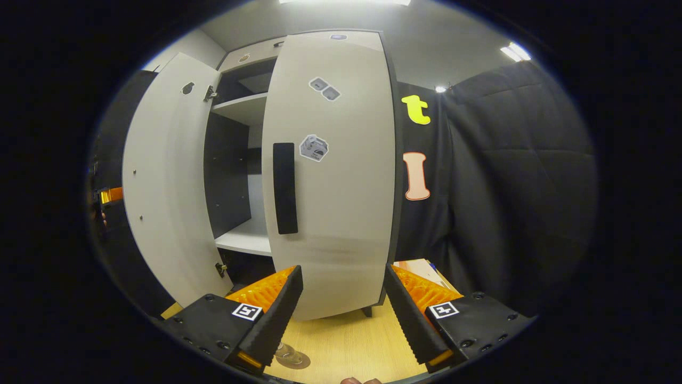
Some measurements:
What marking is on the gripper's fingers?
Black and white square tags
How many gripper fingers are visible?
Two fingers
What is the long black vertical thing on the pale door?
It is a door handle.
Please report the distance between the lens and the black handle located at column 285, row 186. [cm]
27.1 cm
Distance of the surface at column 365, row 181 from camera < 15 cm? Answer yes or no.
No
